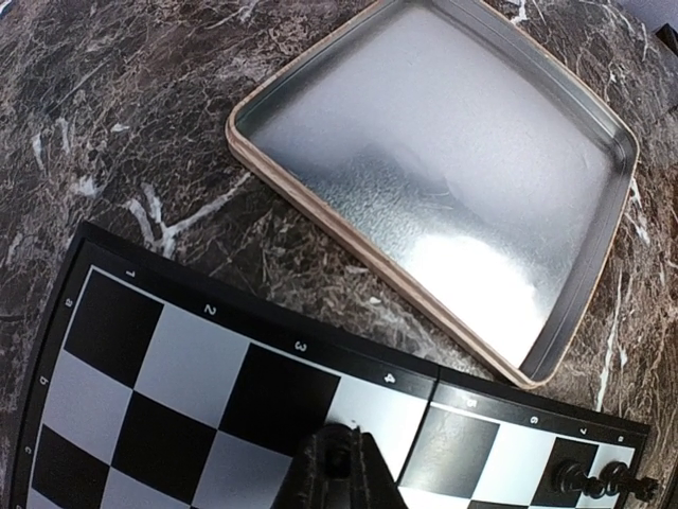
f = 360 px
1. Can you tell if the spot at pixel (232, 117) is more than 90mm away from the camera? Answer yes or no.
Yes.
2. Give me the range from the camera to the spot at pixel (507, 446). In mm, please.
115mm.
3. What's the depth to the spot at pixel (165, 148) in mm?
140mm.
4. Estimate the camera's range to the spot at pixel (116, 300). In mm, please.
110mm.
